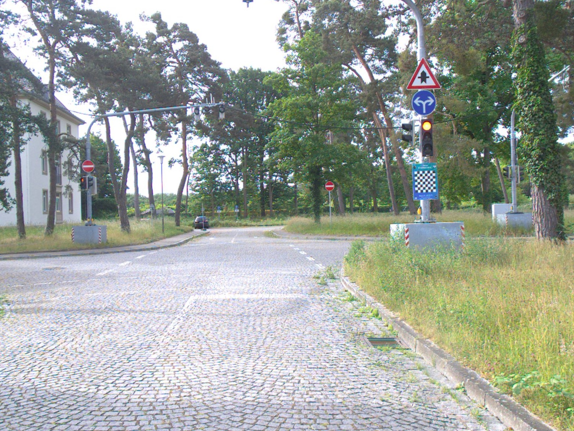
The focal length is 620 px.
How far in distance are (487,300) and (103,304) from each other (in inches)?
270

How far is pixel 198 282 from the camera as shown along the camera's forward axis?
14255 mm

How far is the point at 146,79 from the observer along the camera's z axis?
116ft

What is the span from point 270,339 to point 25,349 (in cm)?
297

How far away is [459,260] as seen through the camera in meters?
12.9

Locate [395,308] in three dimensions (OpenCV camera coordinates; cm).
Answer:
(162, 133, 943)

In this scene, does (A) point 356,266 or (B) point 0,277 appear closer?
(A) point 356,266

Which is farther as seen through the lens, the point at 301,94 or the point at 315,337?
the point at 301,94

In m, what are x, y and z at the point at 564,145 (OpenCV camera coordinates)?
(6.89, -1.66, 15.68)

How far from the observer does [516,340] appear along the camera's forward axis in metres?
6.11

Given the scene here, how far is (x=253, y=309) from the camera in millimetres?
10052

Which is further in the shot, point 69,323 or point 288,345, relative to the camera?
point 69,323

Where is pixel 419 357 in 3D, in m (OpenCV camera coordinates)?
(1.51, 1.53, 7.16)

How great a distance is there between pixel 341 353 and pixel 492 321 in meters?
1.67

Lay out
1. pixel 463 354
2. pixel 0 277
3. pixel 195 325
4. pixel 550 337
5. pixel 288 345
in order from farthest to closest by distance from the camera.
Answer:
1. pixel 0 277
2. pixel 195 325
3. pixel 288 345
4. pixel 463 354
5. pixel 550 337

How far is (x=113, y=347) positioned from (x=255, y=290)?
5.43m

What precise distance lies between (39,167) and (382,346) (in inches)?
2146

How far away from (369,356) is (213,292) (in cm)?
589

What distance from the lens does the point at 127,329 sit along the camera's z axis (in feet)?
27.6

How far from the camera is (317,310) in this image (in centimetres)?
1004

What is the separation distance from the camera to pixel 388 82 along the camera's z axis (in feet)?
144

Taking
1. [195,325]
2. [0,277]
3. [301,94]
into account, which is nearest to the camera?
[195,325]

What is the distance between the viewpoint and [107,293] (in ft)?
42.7
